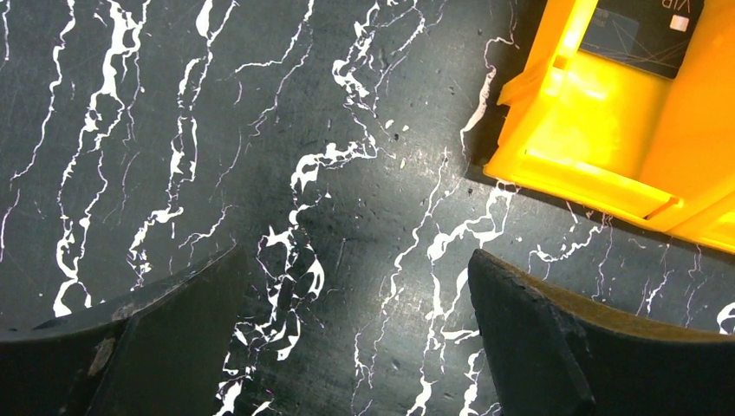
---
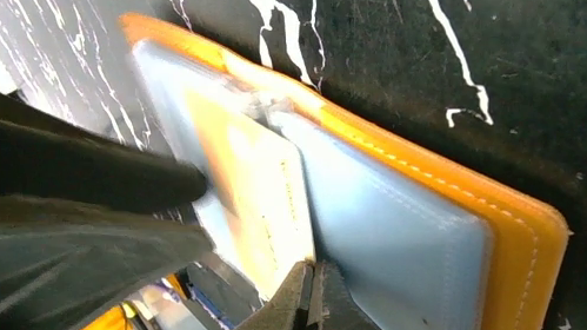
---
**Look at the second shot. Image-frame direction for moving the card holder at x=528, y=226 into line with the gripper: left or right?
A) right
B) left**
B

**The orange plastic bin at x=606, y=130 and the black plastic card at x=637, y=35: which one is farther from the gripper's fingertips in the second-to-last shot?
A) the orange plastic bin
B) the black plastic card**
B

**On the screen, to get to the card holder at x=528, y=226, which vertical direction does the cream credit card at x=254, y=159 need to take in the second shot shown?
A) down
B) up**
A

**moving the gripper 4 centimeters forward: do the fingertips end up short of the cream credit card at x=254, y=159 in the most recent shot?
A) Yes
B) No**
B

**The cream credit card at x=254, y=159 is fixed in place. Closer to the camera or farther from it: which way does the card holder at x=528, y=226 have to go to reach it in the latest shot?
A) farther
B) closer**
A

